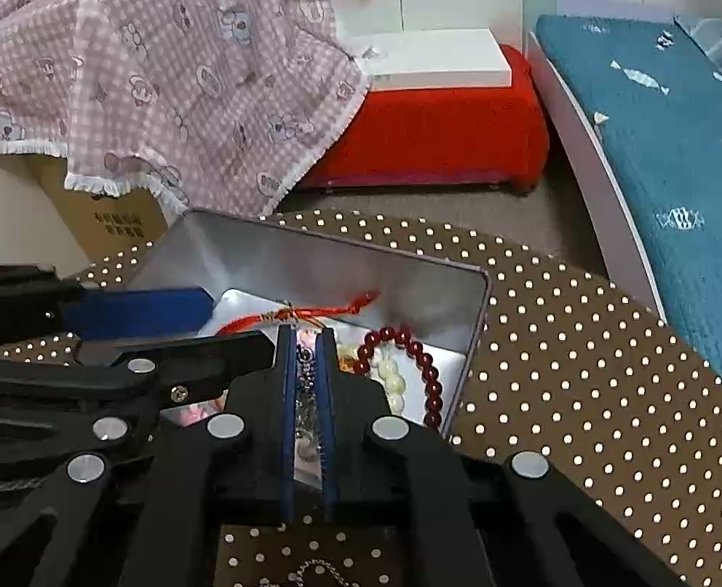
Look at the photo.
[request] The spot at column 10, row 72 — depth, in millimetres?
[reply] Around 572 mm.
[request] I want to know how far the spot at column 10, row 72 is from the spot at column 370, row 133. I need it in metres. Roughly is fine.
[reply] Somewhere around 0.86 m.
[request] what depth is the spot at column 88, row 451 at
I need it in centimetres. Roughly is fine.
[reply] Somewhere near 7 cm.
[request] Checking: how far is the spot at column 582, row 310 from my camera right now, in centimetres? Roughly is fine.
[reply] The camera is 22 cm from the spot at column 582, row 310.
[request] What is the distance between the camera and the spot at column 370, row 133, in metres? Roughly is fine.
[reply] It's 1.10 m away.
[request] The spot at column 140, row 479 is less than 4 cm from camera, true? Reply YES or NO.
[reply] NO
